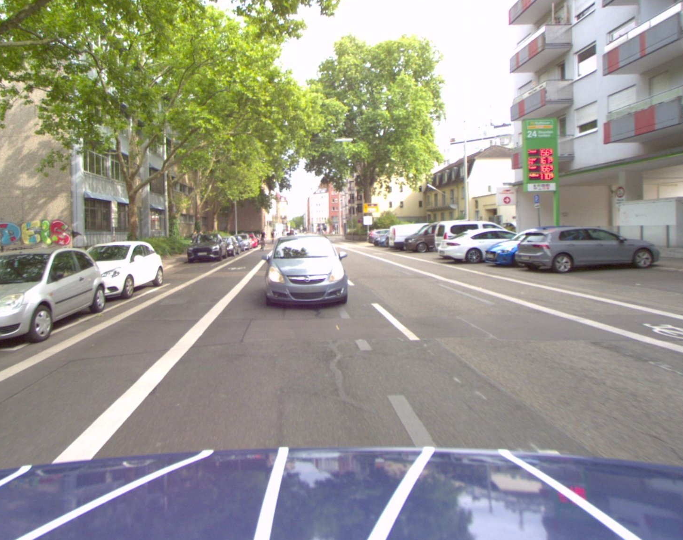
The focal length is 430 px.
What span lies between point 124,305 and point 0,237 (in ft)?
67.8

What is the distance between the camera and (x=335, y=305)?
953cm

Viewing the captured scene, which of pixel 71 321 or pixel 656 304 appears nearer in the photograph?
pixel 71 321

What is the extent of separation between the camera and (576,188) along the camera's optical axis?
29.0 m

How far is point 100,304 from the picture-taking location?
858 centimetres

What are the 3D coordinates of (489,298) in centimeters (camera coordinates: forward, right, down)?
(1044, 326, 61)

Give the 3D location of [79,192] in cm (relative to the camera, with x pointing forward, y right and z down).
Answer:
(2415, -1621, -470)

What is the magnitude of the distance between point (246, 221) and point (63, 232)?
49.6m

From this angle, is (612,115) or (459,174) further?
(459,174)

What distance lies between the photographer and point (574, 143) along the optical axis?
75.7 ft

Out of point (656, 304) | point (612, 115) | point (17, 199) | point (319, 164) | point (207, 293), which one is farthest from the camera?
point (319, 164)

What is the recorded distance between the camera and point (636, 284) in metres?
12.7

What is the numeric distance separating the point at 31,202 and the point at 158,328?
2307 centimetres

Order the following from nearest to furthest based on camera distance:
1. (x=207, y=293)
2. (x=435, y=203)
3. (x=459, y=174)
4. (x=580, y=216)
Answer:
(x=207, y=293)
(x=580, y=216)
(x=459, y=174)
(x=435, y=203)

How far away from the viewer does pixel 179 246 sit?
96.4 ft

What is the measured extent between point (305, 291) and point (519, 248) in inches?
396

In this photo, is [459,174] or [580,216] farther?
[459,174]

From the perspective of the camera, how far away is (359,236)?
60.5 meters

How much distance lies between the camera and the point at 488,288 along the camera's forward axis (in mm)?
12325

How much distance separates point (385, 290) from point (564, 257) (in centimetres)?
668

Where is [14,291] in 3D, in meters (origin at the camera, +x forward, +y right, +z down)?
(6.25, -5.23, 0.36)

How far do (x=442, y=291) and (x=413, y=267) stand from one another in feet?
23.2

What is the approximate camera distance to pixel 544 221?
94.9 feet
